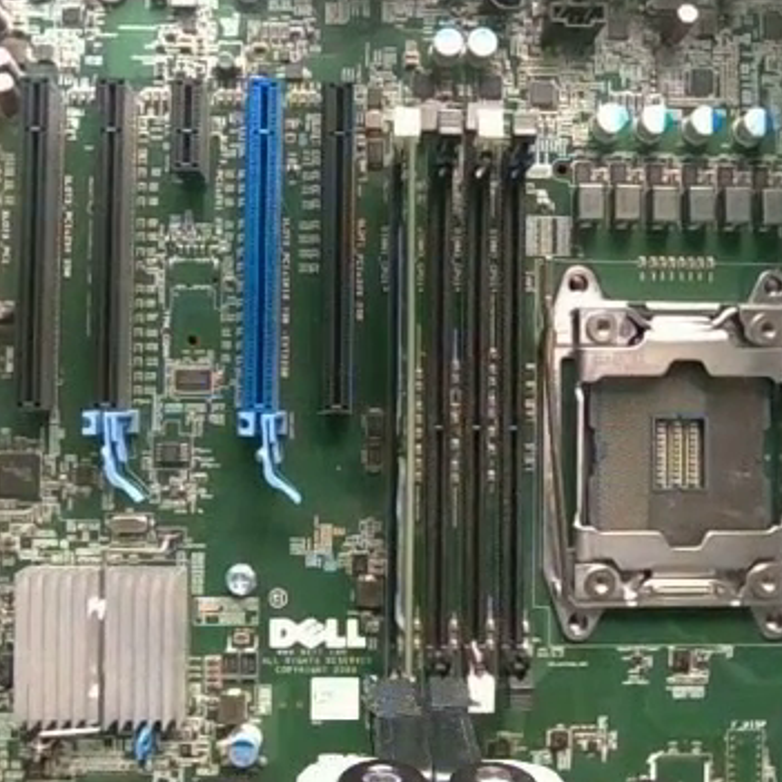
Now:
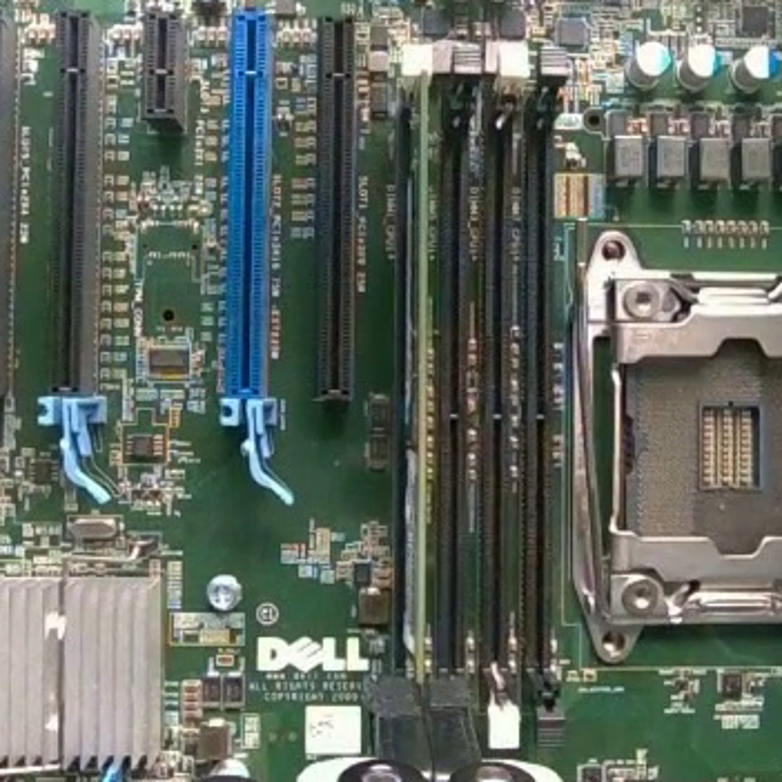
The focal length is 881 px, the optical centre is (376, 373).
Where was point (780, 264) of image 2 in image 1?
[724, 294]
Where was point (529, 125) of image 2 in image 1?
[504, 176]
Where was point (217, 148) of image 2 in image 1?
[234, 194]
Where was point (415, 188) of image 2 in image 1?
[405, 230]
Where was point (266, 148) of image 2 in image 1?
[277, 196]
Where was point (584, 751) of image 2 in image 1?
[552, 717]
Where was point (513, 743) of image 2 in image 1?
[489, 708]
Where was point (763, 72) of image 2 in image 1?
[707, 129]
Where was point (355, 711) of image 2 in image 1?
[354, 688]
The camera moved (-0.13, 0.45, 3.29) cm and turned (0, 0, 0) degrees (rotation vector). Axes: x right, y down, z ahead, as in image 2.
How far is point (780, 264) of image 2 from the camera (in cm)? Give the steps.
Match in image 1: (724, 294)
Lens distortion: small
Without the rotation = (724, 294) rotated by (0, 0, 0) degrees = (724, 294)
Parallax in x = 724 - 780 = -56 px
Pixels from centre = 724 - 376 = 348 px
Depth = (focal length * move right - pixels from centre * move ahead) / parallax = (881 * (-0.13) - 348 * 3.29) / (-56) = (-114.53 - 1144.92) / (-56) = -1259.45 / (-56) = 22.5 cm
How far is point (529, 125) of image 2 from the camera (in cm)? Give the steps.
Match in image 1: (504, 176)
Lens distortion: small
Without the rotation = (504, 176) rotated by (0, 0, 0) degrees = (504, 176)
Parallax in y = 176 - 125 = 51 px
Pixels from centre = 176 - 373 = -197 px
Depth = (focal length * move down - pixels from centre * move ahead) / parallax = (881 * 0.45 - (-197) * 3.29) / 51 = (396.45 - (-648.13)) / 51 = 1044.58 / 51 = 20.5 cm
